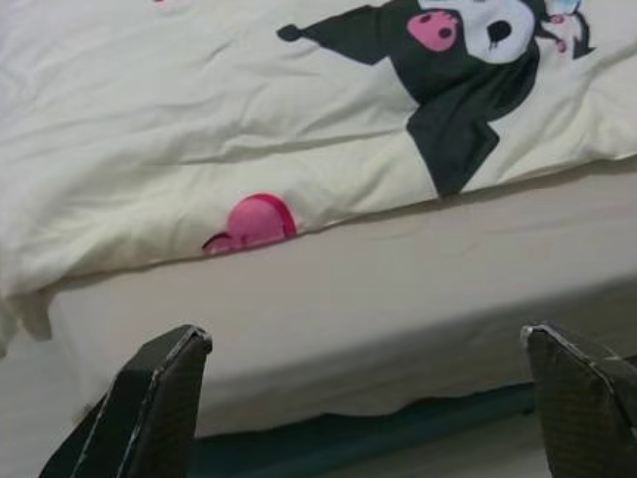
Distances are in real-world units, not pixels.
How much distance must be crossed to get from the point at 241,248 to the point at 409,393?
7.73 inches

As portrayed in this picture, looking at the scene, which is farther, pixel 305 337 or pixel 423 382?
pixel 423 382

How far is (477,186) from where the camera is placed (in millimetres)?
458

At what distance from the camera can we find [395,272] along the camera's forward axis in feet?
1.456

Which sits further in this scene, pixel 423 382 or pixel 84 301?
pixel 423 382

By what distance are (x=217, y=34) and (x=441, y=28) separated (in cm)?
17.2

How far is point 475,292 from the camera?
43.9 cm

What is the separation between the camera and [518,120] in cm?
47.5

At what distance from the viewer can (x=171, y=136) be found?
1.432 ft

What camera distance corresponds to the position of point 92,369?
0.418m

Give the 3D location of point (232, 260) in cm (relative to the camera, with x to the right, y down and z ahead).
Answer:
(-6.3, 1.6, 44.4)

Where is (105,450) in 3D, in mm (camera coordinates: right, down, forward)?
(-26, 26, 72)

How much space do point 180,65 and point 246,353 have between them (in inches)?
8.54

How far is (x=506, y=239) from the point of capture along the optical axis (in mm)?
456

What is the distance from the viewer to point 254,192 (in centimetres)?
43.8

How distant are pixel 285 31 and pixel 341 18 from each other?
4.6 centimetres

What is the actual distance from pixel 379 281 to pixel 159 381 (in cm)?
36.4

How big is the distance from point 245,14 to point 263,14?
0.014 meters

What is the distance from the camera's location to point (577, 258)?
1.487ft

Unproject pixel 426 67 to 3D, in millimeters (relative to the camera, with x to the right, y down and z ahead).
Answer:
(83, -129, 468)

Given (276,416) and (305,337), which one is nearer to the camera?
(305,337)
